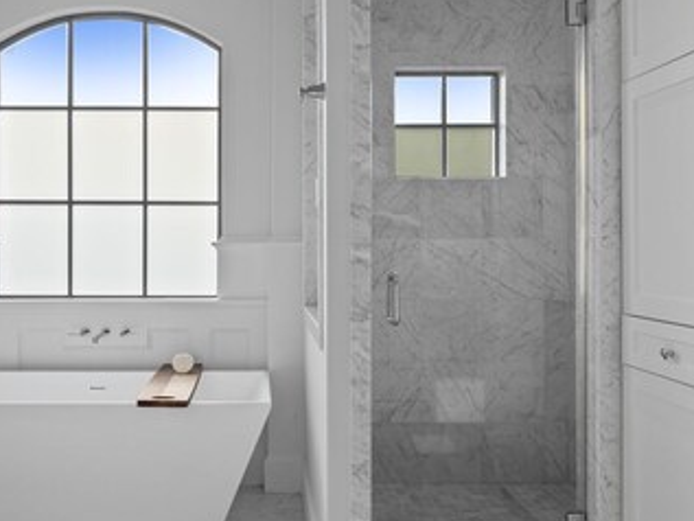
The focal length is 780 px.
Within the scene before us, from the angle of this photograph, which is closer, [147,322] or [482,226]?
[482,226]

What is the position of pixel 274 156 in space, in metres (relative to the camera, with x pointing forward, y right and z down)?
(3.61, -0.34, -0.49)

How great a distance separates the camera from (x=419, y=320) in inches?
106

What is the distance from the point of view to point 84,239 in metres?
3.80

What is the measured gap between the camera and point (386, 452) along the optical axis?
265 cm

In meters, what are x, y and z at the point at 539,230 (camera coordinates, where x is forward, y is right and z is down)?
(2.64, 0.62, -0.10)

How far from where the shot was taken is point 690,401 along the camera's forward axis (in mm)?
2089

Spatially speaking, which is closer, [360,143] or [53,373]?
[360,143]

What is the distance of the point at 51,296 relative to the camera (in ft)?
12.3

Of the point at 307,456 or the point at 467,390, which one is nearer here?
the point at 467,390

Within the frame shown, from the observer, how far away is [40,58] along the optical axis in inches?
146

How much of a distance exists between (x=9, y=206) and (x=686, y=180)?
9.91ft

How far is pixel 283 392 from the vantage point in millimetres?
3638

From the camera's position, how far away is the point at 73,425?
2.79 meters

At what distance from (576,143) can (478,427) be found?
3.34ft

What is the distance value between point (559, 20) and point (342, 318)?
3.85ft

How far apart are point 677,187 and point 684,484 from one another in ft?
2.51

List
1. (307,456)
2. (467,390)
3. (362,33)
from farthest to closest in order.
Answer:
(307,456)
(467,390)
(362,33)

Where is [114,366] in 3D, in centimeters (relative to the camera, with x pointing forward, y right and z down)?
(359, -110, 50)

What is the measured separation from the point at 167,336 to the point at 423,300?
1453 mm

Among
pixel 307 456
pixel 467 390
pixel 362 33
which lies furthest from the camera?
pixel 307 456

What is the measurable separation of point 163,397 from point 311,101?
140 cm

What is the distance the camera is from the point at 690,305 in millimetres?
2079
